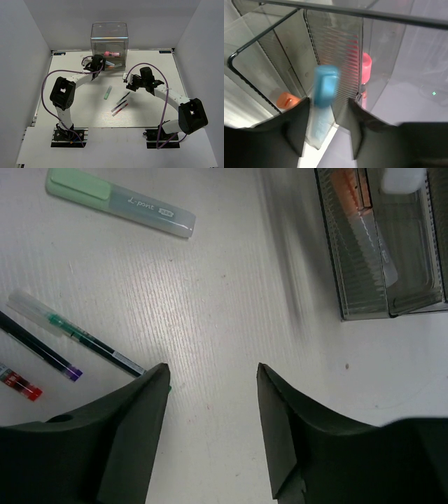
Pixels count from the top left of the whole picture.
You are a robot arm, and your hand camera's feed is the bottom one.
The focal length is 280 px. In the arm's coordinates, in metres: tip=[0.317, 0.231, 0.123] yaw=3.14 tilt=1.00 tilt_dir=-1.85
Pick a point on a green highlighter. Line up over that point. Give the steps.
Green highlighter: at (119, 201)
Going straight down, the gripper lands at: (170, 364)
Offset right in the image ≈ -0.048 m
Offset up in the image ≈ 0.135 m
Image right, in the arm's axes = (cos(yaw), sin(yaw)) = (cos(3.14), sin(3.14)) = (-1.000, 0.002)
Image up, in the arm's axes = (-sin(yaw), cos(yaw)) = (-0.002, -1.000)
Move = offset right × image right + offset up × image up = -0.048 × (-1.000, 0.002) + 0.135 × (-0.002, -1.000) = (0.048, -0.135) m
Target = tip + move = (0.317, 0.231) + (0.048, -0.135) = (0.365, 0.096) m
Length of the move = √(0.048² + (-0.135)²) = 0.143 m
Lined up to begin with (within 0.02 m)? 0.143 ≥ 0.02, so no
